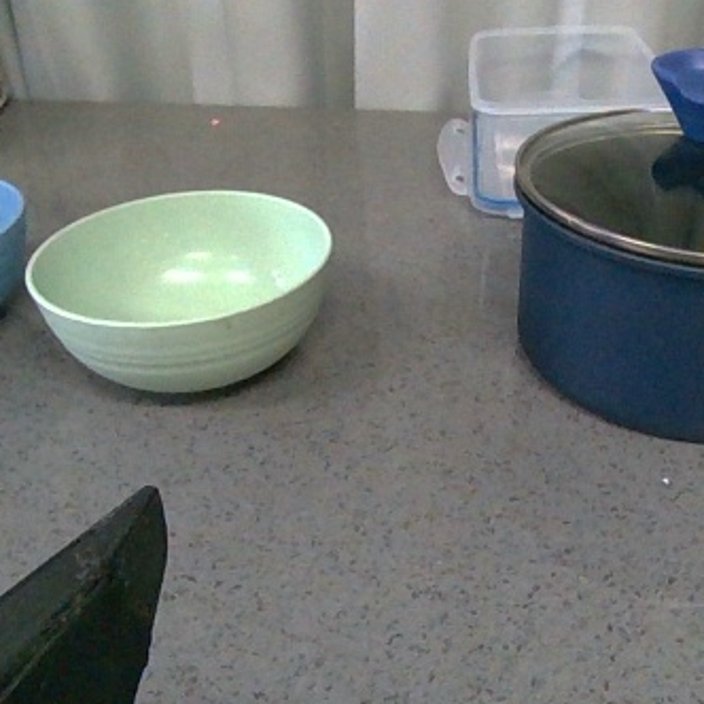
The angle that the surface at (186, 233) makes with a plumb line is 19 deg.
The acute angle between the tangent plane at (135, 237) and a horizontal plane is 72 deg.
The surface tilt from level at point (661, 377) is 85 deg.
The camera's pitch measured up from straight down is 58 deg.
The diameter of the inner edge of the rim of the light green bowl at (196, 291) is 123 millimeters.
